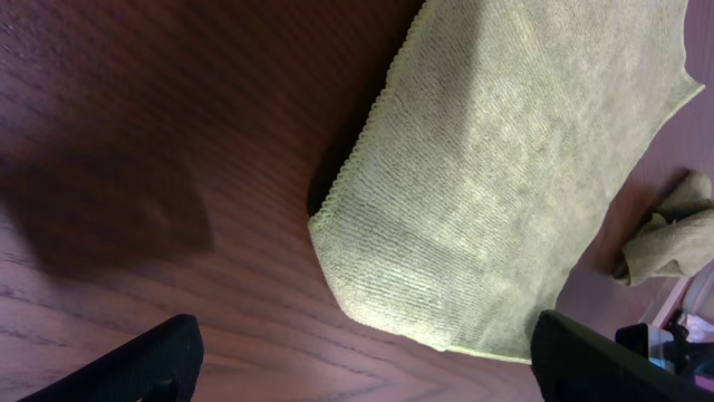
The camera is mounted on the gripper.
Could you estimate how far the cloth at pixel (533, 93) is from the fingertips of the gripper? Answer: 16.0 cm
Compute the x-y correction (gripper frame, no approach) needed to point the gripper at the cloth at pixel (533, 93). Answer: 9.2 cm right, then 4.0 cm up
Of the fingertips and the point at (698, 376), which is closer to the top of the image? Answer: the fingertips
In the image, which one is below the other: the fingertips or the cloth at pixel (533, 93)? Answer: the fingertips
